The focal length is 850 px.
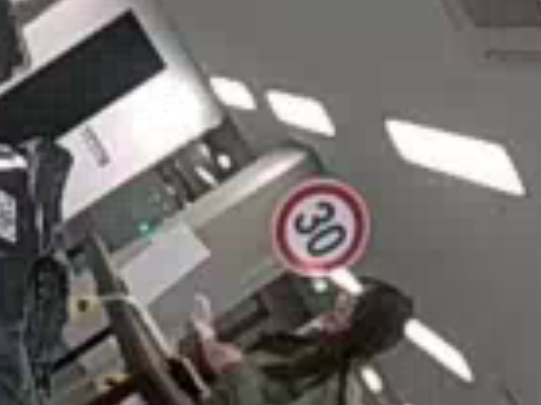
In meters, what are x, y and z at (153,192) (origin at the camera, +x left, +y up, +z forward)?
(1.101, 0.089, 7.769)

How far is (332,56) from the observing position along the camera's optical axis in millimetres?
5099

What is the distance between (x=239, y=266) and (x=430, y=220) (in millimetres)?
1582

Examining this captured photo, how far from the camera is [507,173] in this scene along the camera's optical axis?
164.32 inches

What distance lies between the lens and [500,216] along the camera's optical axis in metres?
4.52

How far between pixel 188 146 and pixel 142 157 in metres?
0.44

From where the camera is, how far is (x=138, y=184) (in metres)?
7.74

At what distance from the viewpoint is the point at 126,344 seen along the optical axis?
1.90 m

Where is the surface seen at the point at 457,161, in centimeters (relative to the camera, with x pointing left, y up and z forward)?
(-89.9, 20.3, 452.4)

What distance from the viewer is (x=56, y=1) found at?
7.24m

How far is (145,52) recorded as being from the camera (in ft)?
24.75

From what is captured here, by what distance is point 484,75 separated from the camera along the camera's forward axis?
3.87 meters

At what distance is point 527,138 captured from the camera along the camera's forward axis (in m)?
3.87

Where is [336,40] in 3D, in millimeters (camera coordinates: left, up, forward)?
(-337, 904, 4922)
